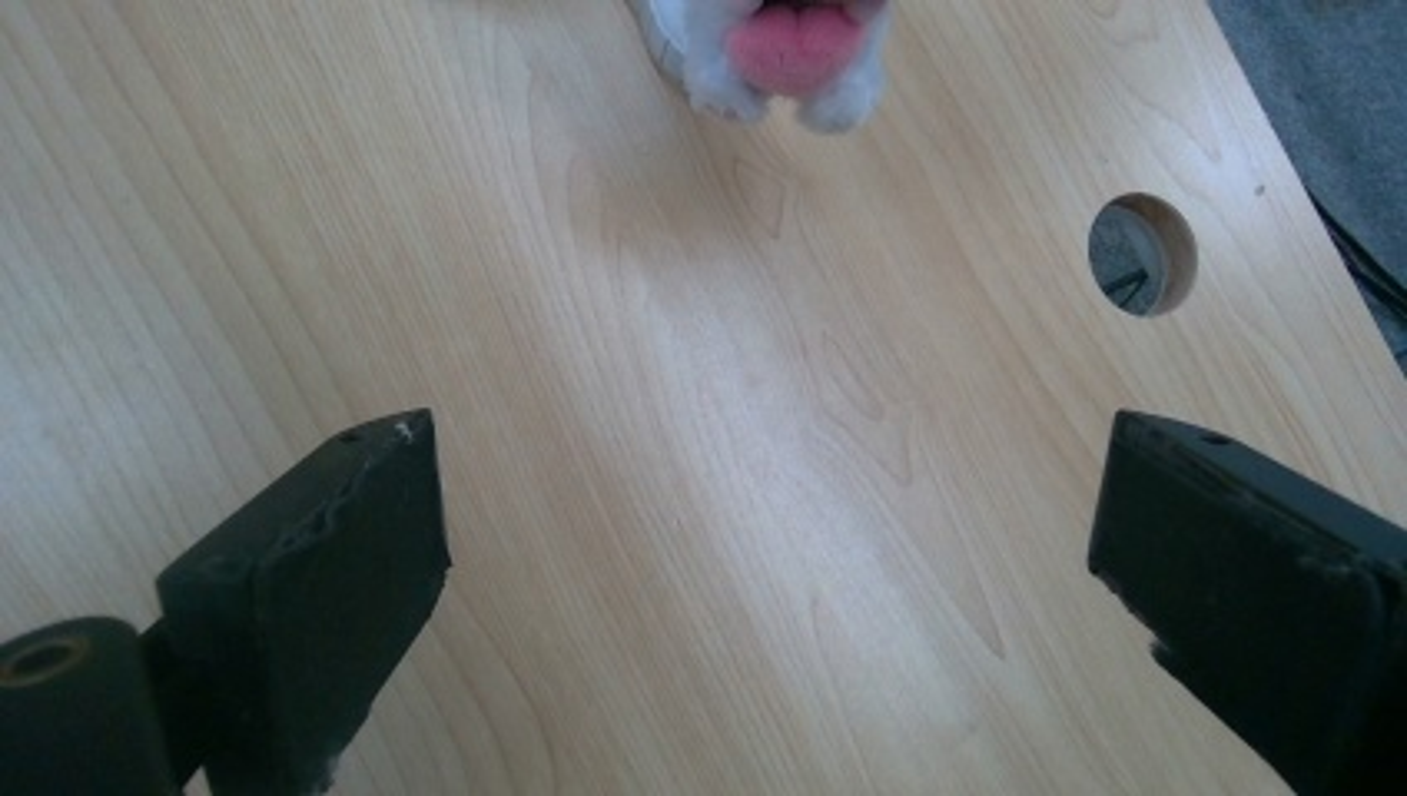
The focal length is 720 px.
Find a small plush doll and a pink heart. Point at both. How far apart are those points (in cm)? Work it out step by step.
Small plush doll: pixel (748, 51), depth ≈ 16.9 cm
Pink heart: pixel (794, 44), depth ≈ 16.4 cm
Difference across the image ≈ 1.0 cm
Depth difference = 16.9 - 16.4 = 0.5 cm
Distance = √(difference across the image² + depth difference²) = √(1.0² + 0.5²) = 1.1 cm
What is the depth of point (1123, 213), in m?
0.293
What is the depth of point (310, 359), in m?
0.224
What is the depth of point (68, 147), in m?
0.217
